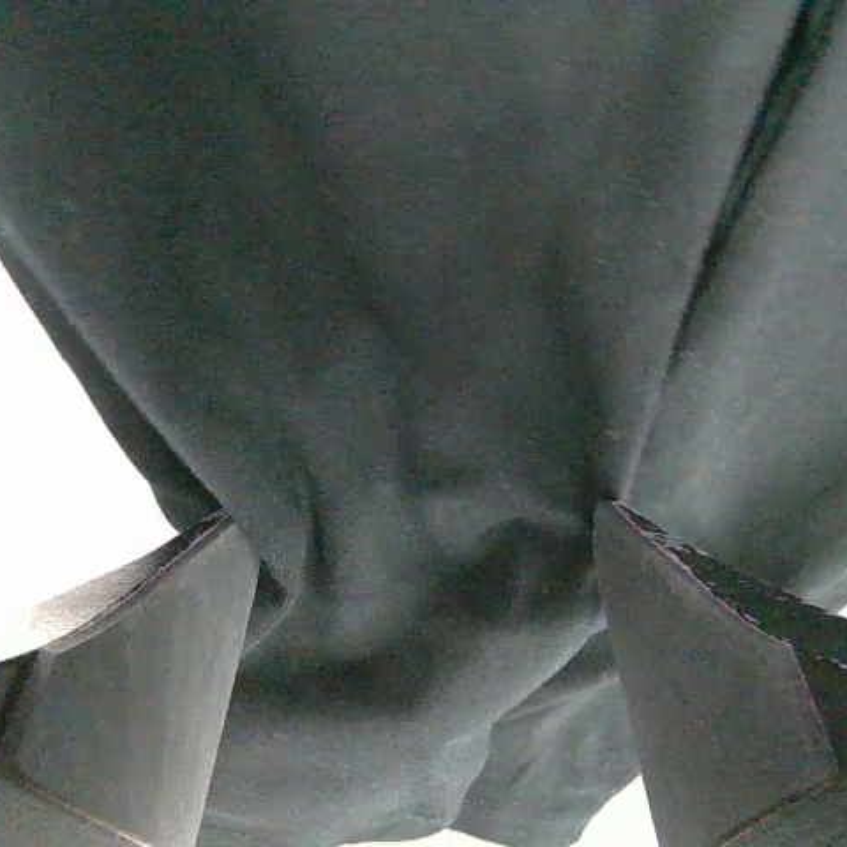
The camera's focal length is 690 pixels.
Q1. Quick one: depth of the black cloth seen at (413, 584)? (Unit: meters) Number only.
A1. 0.159

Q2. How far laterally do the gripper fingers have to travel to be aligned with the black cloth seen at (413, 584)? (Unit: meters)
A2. left by 0.001

